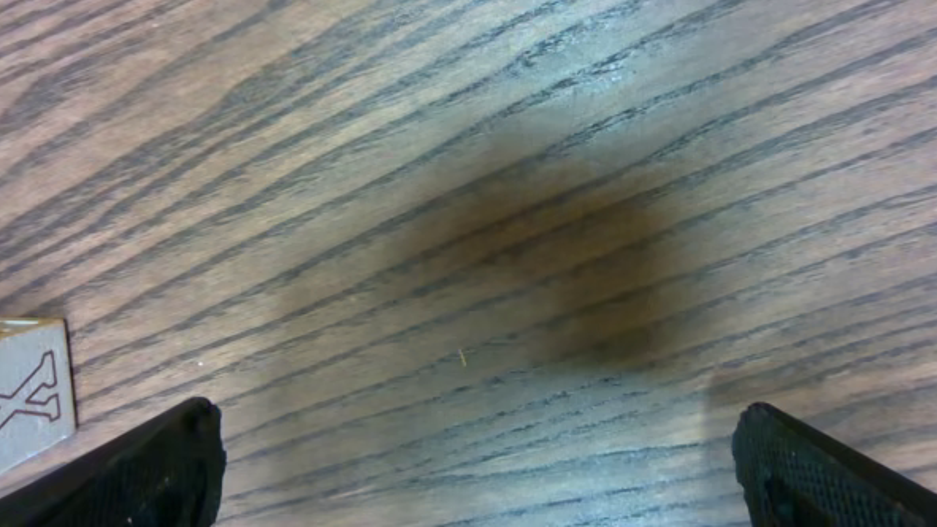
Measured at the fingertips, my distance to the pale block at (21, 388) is 11.2 cm.
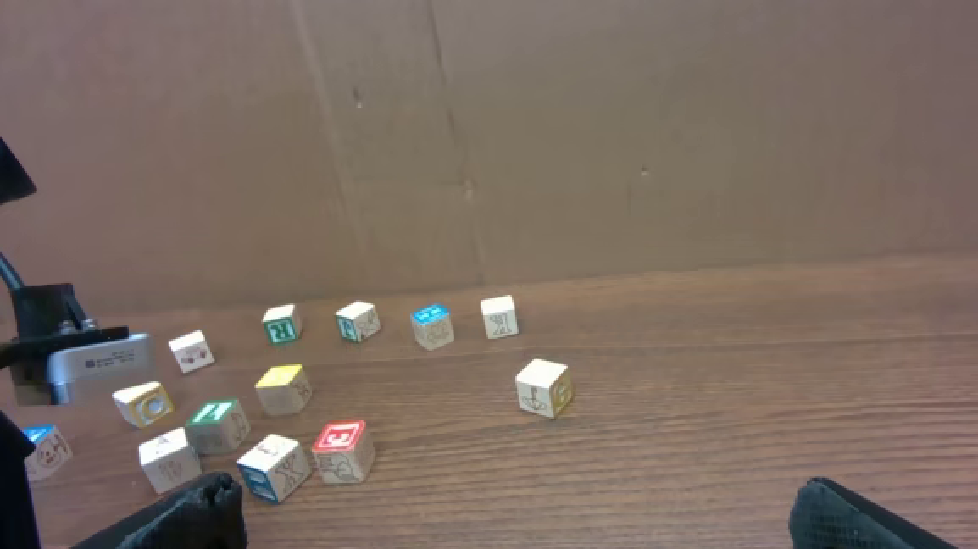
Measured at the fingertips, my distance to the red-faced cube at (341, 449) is 30.4 cm.
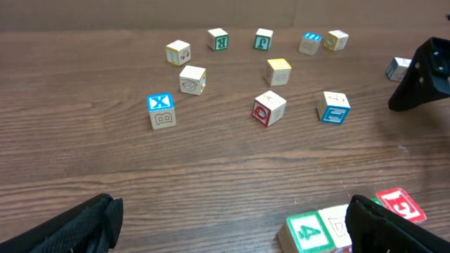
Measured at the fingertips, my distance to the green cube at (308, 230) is 10.9 cm.
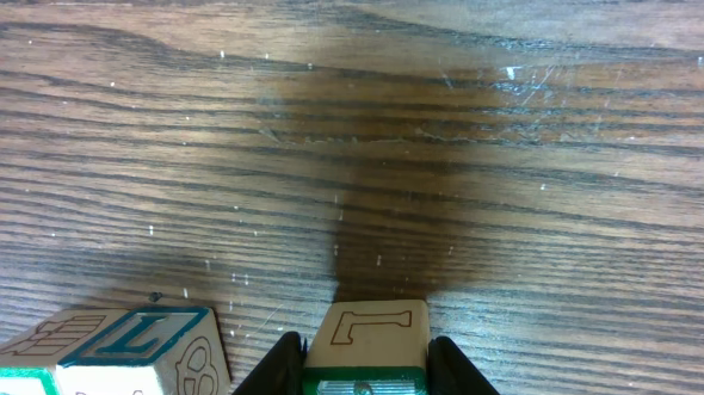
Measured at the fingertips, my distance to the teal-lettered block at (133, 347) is 6.9 cm.
